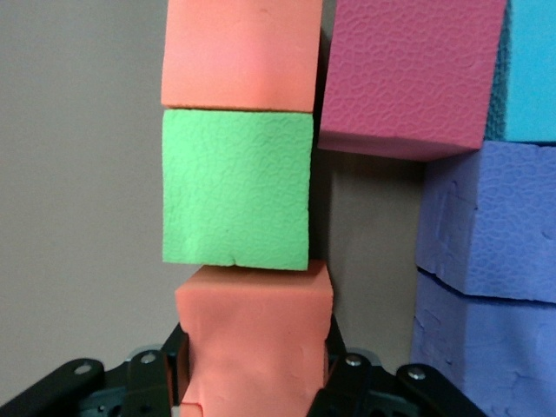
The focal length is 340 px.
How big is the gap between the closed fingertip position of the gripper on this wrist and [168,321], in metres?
0.064

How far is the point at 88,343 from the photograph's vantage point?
202 mm

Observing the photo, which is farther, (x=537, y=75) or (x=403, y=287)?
(x=403, y=287)

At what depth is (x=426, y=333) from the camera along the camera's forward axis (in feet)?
0.555

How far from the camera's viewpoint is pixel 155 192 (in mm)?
193

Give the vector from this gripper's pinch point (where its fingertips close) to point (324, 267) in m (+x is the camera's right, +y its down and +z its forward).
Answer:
(0.032, -0.035, 0.002)

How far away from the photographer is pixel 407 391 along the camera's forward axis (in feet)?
0.333

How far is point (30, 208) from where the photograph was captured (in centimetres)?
19.9

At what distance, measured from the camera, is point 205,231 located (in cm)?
13.3

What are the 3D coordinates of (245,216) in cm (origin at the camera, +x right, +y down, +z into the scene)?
(-1.4, 0.2, 13.1)

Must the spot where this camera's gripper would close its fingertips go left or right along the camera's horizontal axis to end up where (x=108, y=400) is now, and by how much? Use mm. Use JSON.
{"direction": "left", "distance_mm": 43}

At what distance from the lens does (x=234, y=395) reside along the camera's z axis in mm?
131

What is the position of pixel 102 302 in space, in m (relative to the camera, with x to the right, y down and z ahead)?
(-0.106, 0.054, 0.199)

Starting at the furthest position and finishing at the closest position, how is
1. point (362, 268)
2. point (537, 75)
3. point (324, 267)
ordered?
point (362, 268), point (324, 267), point (537, 75)

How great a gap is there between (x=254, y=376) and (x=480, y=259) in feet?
0.318

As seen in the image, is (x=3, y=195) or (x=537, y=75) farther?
(x=3, y=195)

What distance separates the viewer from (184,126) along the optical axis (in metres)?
0.131

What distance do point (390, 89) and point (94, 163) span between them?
0.165 m

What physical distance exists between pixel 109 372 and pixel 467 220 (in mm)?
142

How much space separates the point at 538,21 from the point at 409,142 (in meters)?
0.059

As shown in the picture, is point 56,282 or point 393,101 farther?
point 56,282

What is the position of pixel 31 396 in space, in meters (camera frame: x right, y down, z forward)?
(-0.070, 0.051, 0.093)

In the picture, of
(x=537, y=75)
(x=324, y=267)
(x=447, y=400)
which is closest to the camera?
(x=447, y=400)

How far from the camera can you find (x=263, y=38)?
0.415ft

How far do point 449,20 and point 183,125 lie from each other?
0.106 metres

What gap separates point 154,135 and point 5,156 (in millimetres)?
92

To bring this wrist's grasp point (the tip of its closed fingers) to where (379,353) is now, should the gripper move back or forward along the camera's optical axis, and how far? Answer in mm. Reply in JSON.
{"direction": "forward", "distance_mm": 25}
